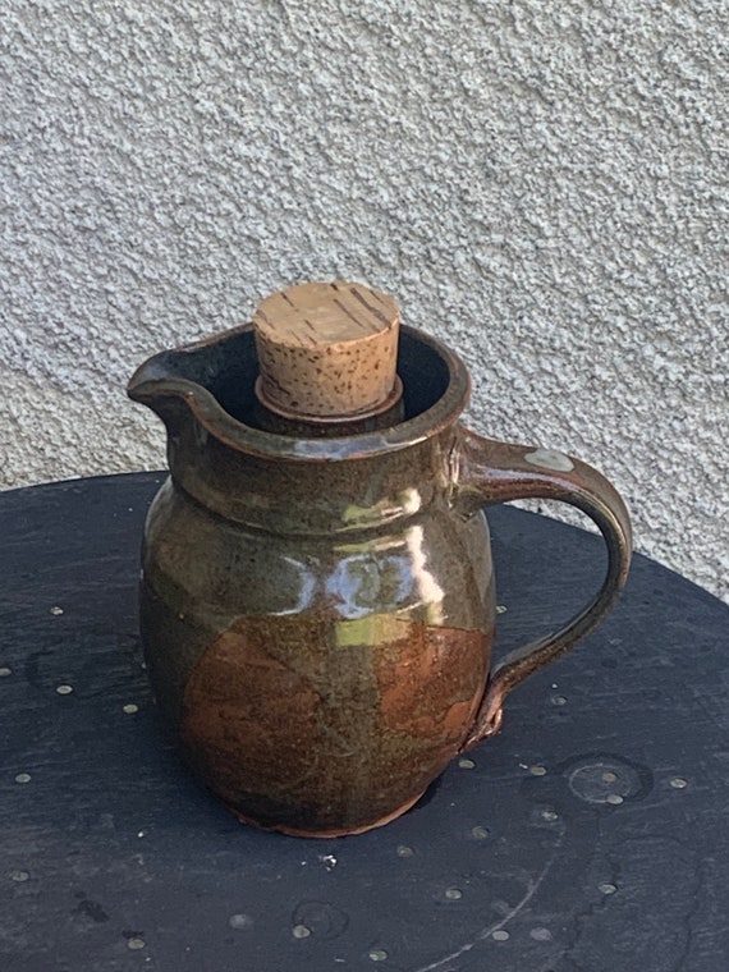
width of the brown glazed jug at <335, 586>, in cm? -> 16.2 centimetres
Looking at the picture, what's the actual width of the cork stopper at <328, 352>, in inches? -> 1.7 inches
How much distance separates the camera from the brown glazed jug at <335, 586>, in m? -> 0.624 metres
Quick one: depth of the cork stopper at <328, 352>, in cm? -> 62.0 centimetres
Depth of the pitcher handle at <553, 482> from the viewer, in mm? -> 642 millimetres
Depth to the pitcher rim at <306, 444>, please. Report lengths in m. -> 0.608 metres
